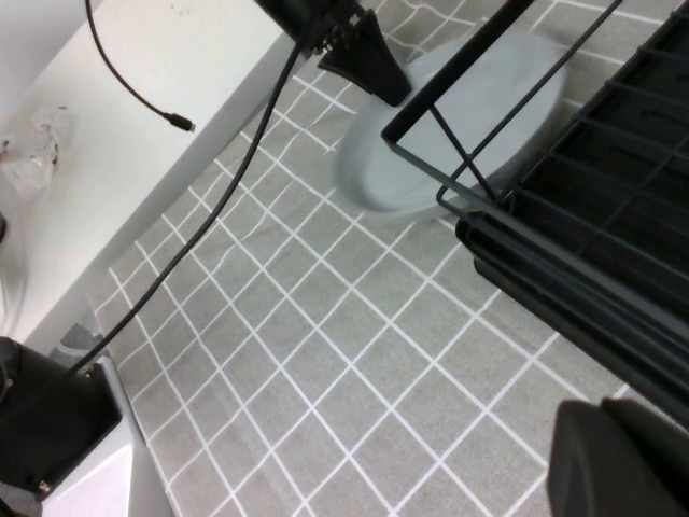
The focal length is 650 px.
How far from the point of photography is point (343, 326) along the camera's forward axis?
0.46 metres

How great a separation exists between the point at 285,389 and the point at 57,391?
19.9cm

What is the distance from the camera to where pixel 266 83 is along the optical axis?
700 mm

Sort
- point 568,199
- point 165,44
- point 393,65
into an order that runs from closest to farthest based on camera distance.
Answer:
point 568,199 → point 393,65 → point 165,44

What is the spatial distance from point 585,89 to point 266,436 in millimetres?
332

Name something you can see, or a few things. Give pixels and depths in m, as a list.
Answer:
- plate (474, 107): 0.520 m
- rack (604, 248): 0.366 m

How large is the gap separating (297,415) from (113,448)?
0.18 m

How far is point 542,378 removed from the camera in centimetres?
36.3

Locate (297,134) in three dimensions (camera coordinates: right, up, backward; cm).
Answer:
(-4.3, 13.2, -62.5)

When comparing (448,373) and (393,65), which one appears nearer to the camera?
(448,373)

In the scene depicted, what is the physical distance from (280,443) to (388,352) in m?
0.10

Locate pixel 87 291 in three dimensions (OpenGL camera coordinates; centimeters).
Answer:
(-26.8, -2.0, -69.2)

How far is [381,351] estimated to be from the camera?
0.43 meters

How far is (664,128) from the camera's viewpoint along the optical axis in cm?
39.9

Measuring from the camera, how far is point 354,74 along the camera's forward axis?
0.53m

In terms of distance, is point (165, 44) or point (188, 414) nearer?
point (188, 414)

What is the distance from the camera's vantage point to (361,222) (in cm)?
51.3

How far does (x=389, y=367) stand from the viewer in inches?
16.67
